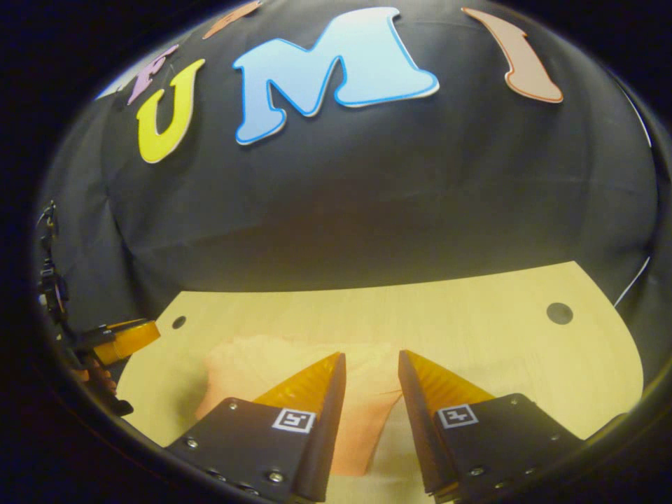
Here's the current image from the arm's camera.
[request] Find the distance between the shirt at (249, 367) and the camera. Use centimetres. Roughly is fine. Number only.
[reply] 31
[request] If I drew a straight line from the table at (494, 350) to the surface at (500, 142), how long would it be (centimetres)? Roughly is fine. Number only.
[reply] 37
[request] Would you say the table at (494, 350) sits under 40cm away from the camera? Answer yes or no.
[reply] yes
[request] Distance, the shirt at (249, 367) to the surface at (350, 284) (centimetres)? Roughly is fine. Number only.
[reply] 28
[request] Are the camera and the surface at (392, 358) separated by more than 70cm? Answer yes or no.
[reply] no
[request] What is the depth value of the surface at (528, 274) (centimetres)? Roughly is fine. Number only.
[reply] 33
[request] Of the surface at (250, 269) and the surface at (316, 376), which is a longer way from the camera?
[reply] surface at (250, 269)
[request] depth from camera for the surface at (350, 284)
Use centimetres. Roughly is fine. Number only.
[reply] 47
